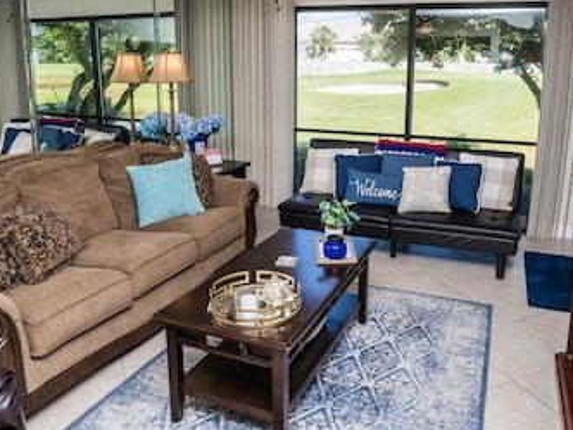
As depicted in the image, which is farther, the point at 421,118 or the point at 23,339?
the point at 421,118

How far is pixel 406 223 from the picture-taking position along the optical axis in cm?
435

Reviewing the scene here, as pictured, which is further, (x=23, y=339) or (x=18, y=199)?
(x=18, y=199)

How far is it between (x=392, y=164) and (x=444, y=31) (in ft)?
5.12

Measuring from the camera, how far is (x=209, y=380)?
8.57 feet

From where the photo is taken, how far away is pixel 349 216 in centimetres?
335

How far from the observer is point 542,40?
4.99m

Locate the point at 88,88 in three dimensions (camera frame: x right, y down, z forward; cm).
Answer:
(-152, -98, 445)

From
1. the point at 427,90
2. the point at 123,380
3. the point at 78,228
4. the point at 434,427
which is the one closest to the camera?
the point at 434,427

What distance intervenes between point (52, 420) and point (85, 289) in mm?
597

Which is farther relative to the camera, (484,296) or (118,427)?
(484,296)

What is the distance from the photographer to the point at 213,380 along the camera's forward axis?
2.61 metres

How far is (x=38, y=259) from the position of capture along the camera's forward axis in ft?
9.71

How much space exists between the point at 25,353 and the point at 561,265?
3869mm

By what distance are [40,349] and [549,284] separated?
11.0ft

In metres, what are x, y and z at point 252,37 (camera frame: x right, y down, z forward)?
(-0.35, -1.89, 5.96)

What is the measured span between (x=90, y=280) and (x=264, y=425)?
1.13 metres

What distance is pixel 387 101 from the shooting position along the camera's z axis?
5.73m

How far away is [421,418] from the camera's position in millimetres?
2576

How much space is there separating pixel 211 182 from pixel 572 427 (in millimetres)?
2962

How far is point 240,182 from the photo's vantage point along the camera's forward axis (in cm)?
446

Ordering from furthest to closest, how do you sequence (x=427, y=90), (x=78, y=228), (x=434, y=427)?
(x=427, y=90) → (x=78, y=228) → (x=434, y=427)

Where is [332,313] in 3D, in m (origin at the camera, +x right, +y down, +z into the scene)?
(0.27, 0.56, 3.24)
